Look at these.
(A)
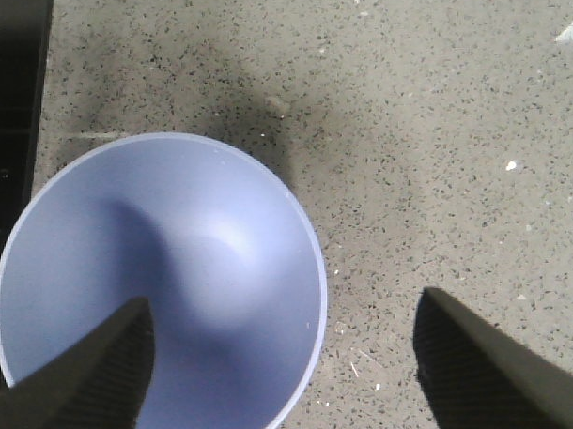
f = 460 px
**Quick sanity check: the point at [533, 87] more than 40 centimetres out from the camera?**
No.

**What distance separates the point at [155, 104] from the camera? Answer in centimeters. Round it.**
29 centimetres.

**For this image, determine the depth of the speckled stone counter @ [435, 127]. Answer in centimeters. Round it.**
28 centimetres.

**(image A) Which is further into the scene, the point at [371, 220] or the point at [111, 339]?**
The point at [371, 220].

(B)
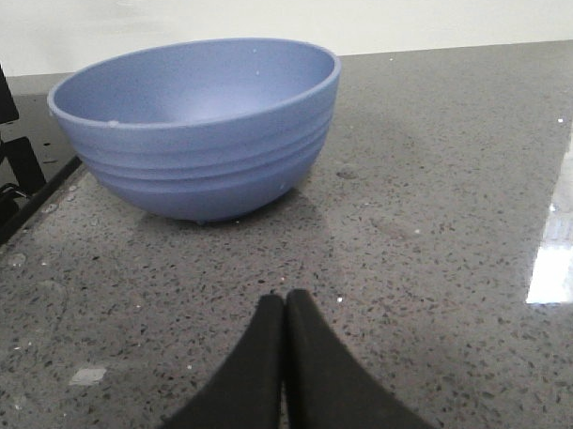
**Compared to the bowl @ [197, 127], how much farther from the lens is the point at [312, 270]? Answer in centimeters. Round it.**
3 centimetres.

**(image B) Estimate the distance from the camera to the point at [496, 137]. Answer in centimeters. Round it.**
32 centimetres.

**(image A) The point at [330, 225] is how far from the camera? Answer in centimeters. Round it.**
28 centimetres.

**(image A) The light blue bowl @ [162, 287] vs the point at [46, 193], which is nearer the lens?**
The point at [46, 193].

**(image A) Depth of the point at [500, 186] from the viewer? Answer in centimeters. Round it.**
28 centimetres.

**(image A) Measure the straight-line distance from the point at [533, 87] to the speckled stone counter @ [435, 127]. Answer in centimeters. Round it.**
7 centimetres.

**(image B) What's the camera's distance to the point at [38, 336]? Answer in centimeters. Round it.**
19 centimetres.

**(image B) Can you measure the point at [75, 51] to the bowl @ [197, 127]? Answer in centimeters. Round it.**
45 centimetres.

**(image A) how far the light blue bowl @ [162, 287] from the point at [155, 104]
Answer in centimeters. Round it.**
12 centimetres.

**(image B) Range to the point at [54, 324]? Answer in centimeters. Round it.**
20 centimetres.

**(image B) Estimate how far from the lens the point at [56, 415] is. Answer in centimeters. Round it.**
16 centimetres.

